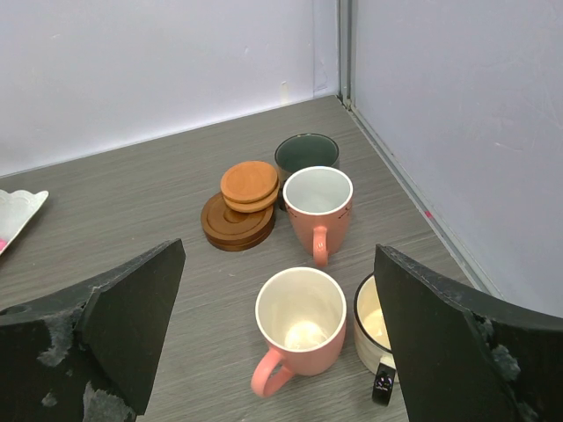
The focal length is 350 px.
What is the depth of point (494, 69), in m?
0.352
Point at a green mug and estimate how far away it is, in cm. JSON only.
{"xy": [306, 151], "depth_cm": 51.0}
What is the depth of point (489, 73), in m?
0.361
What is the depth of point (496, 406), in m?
0.068
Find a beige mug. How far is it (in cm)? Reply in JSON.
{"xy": [376, 326], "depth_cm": 37.6}
